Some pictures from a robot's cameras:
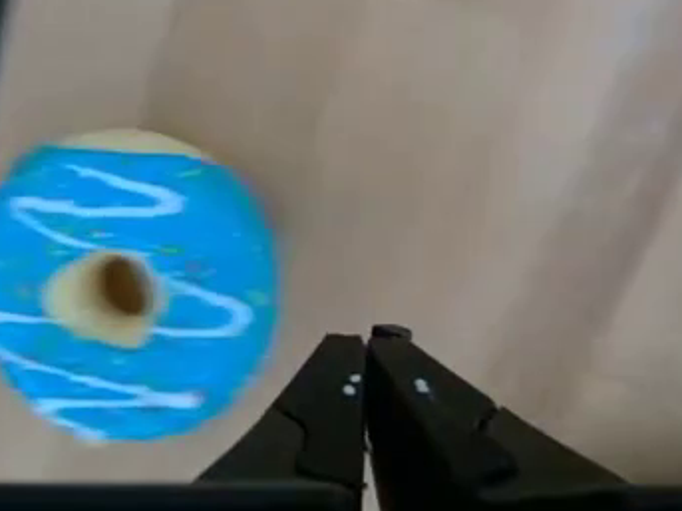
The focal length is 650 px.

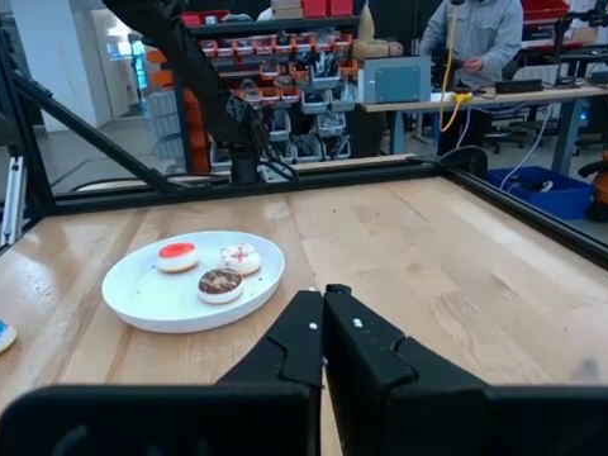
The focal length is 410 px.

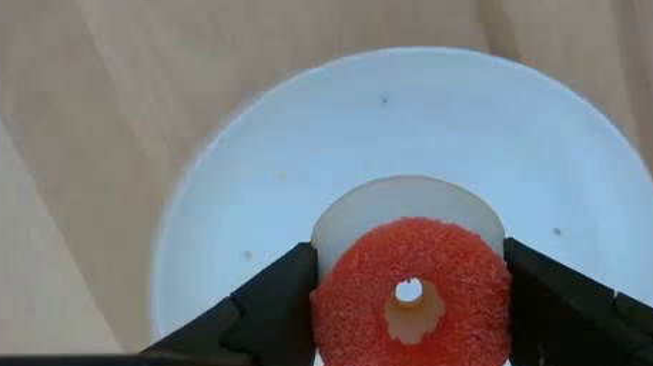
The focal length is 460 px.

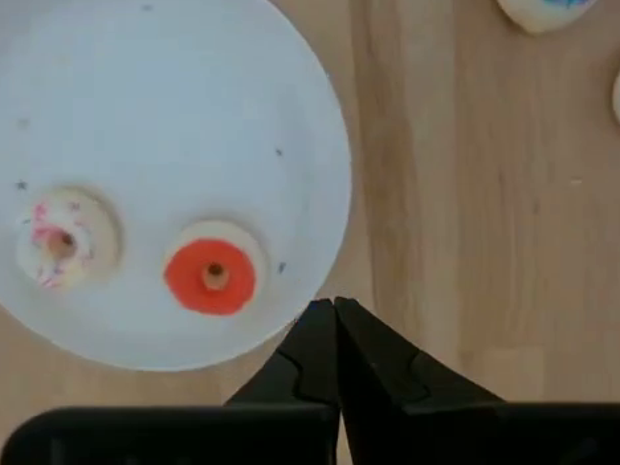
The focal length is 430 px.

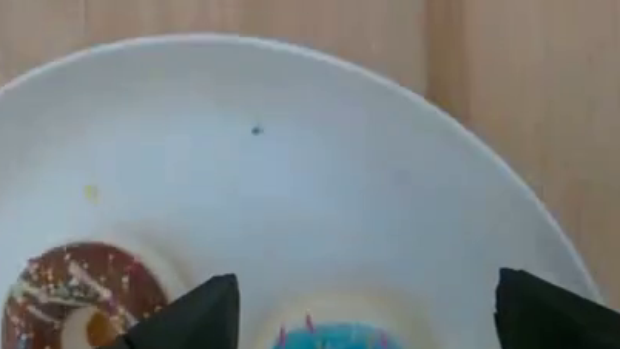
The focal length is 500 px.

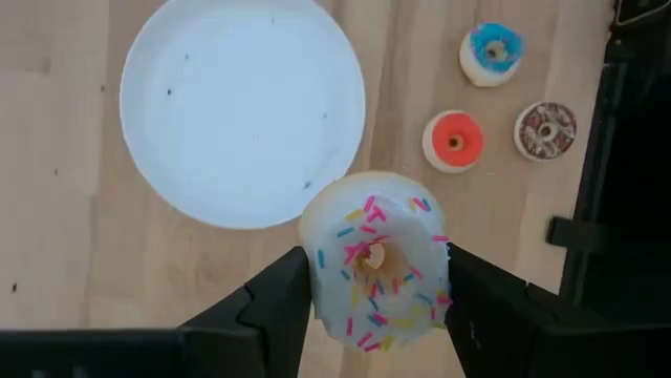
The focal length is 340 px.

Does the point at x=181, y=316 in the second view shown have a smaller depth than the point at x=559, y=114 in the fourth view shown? no
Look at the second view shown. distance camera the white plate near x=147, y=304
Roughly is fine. 419mm
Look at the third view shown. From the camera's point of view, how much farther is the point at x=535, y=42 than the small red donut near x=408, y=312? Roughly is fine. 79mm
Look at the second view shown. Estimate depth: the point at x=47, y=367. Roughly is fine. 337mm
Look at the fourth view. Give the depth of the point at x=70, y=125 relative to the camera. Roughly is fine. 202mm
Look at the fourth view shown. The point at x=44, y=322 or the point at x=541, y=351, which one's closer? the point at x=44, y=322
